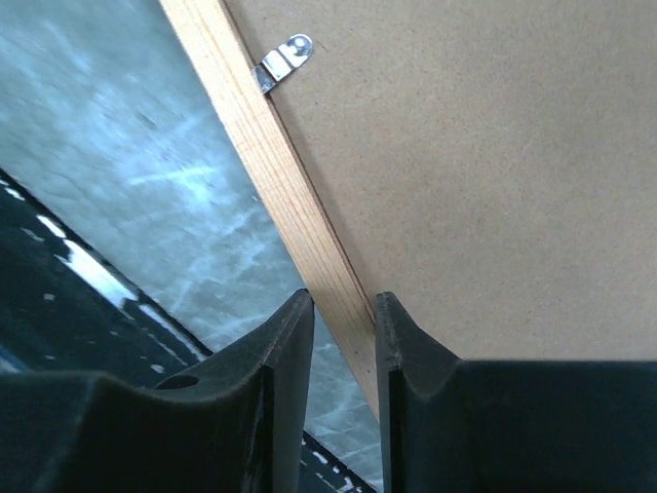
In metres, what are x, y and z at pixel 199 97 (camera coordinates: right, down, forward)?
(-0.049, -0.057, 0.174)

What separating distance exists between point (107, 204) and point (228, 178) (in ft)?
0.166

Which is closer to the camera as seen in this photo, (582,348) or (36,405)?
(36,405)

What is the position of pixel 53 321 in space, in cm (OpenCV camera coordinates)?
(-11.7, 3.2, 20.0)

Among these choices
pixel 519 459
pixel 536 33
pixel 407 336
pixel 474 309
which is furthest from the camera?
pixel 474 309

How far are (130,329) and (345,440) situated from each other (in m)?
0.113

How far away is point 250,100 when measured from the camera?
148mm

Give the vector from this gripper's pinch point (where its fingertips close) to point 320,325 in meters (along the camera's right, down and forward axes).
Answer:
(-0.009, 0.017, 0.052)

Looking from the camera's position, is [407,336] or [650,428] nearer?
[650,428]

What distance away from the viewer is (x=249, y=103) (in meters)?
0.148

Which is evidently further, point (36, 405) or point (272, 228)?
point (272, 228)

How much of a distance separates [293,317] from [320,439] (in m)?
0.129

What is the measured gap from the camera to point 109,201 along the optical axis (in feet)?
0.612

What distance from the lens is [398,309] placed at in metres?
0.120

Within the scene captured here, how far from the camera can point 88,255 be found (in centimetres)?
19.3

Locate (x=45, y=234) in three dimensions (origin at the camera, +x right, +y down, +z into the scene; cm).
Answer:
(-11.5, -0.5, 19.0)

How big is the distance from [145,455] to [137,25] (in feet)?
0.553

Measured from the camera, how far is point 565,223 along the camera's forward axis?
0.177 meters

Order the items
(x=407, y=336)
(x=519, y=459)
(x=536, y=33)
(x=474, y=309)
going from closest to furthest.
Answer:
1. (x=519, y=459)
2. (x=407, y=336)
3. (x=536, y=33)
4. (x=474, y=309)

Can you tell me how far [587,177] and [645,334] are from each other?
0.080 meters

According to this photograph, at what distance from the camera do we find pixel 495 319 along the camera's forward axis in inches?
7.46

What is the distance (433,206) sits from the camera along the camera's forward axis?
0.177 m

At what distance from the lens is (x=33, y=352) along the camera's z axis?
8.01 inches

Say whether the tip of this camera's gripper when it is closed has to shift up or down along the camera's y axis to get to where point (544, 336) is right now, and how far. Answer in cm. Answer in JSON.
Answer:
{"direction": "down", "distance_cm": 2.2}

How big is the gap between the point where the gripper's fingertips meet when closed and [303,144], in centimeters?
6.3

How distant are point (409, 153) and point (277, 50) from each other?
61 mm

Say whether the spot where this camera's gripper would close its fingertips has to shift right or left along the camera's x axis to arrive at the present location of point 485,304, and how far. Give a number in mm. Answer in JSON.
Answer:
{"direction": "right", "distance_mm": 62}
